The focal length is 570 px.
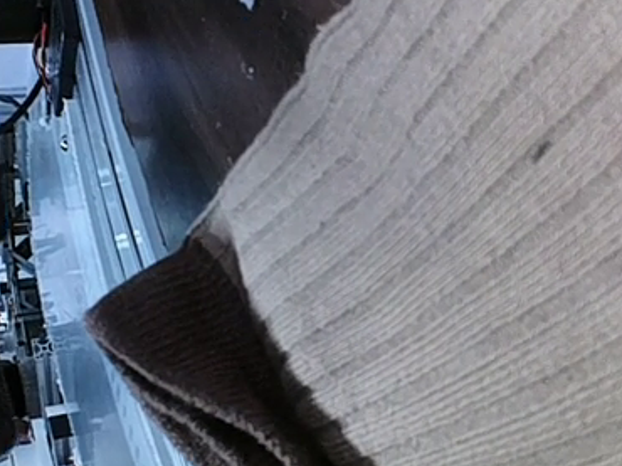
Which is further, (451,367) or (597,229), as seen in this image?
(451,367)

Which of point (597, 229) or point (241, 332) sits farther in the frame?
point (241, 332)

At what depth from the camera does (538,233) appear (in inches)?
2.12

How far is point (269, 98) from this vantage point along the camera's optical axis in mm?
110

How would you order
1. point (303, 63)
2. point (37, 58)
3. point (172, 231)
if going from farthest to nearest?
point (37, 58) → point (172, 231) → point (303, 63)

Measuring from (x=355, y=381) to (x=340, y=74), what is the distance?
45 mm

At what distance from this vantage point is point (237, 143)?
0.124 metres

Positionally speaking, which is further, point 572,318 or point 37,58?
point 37,58

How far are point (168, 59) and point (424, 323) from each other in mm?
124

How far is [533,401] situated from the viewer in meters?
0.058

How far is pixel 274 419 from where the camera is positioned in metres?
0.093

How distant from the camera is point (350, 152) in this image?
79mm

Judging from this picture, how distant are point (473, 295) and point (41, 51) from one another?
0.392m

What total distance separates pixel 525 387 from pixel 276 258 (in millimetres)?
50

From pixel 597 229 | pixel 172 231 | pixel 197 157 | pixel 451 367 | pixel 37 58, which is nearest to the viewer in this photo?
pixel 597 229

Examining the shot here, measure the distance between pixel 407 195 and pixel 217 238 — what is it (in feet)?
0.169

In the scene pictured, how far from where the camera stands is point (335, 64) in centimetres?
8.0

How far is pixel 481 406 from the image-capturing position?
64mm

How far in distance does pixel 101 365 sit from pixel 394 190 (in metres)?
0.277

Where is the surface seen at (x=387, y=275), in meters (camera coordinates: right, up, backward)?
(0.010, -0.006, -0.075)

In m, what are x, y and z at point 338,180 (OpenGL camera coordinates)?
(0.004, 0.008, -0.082)

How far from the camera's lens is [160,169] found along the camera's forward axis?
0.578 feet

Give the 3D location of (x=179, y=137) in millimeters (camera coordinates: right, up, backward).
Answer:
(-38, 27, -158)
